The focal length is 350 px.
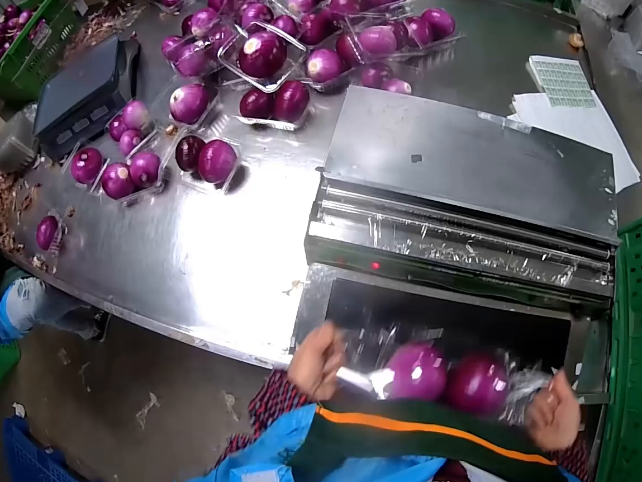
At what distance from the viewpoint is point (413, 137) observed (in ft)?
1.64

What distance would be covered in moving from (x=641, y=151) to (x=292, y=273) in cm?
94.1

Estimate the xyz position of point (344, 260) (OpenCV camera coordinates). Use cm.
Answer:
(3.4, 2.8, 50.3)

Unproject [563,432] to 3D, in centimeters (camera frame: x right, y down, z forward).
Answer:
(28.8, 24.1, 29.5)

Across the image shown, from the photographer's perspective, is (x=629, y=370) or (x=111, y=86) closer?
(x=629, y=370)

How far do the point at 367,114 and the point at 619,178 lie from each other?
2.037 feet

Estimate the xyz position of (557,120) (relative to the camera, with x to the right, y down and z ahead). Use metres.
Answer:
(0.559, -0.295, 0.646)

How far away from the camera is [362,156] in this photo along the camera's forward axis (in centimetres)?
50.2

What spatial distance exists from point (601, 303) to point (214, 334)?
2.315 feet

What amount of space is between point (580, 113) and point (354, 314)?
75.8cm

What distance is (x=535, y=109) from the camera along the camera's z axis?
2.192ft

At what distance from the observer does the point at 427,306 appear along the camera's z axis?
0.48 meters

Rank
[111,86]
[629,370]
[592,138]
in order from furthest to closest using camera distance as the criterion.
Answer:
[111,86] > [592,138] > [629,370]

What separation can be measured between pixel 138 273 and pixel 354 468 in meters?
0.68

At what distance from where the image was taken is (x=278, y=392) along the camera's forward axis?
36.3cm

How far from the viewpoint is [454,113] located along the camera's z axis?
0.50m

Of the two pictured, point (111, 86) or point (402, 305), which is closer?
point (402, 305)

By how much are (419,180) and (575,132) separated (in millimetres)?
509

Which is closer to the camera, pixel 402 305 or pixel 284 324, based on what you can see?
pixel 402 305

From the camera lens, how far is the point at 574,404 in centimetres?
30.8

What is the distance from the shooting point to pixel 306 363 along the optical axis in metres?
0.39

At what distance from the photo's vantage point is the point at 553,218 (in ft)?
1.43

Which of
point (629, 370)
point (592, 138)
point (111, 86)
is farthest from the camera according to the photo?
point (111, 86)
